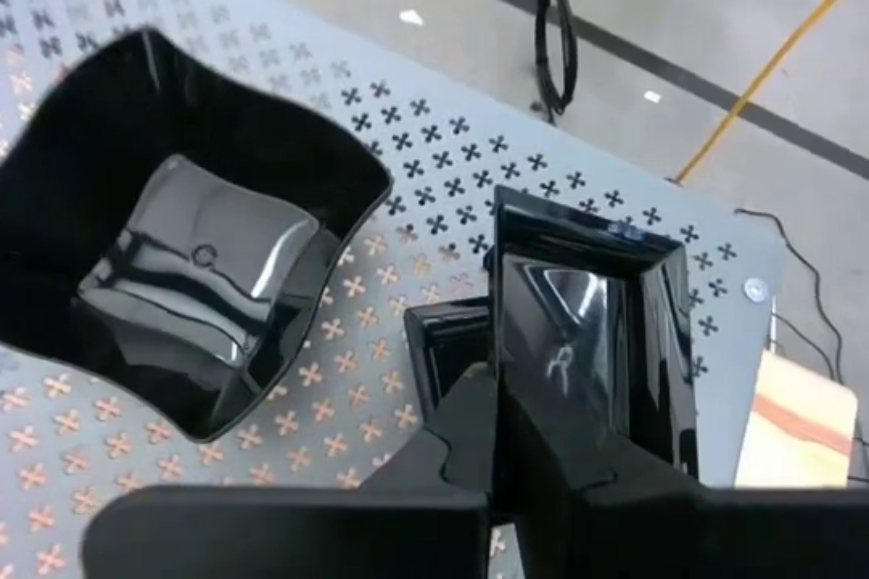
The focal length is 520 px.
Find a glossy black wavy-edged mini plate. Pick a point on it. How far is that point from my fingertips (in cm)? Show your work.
Where the fingertips would meet: pixel (491, 382), depth ≈ 10.9 cm
Glossy black wavy-edged mini plate: pixel (132, 256), depth ≈ 15.8 cm
Ahead = object depth - fingertip depth = 15.8 - 10.9 = 4.9 cm
Right of the fingertips ≈ -10.4 cm
Down from the fingertips ≈ -3.0 cm
Straight-line distance = sqrt(ahead^2 + right^2 + down^2) = sqrt(4.9^2 + (-10.4)^2 + (-3.0)^2) = 11.9 cm
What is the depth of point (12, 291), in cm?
12.9
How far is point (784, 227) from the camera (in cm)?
138.5
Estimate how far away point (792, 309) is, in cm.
132.2
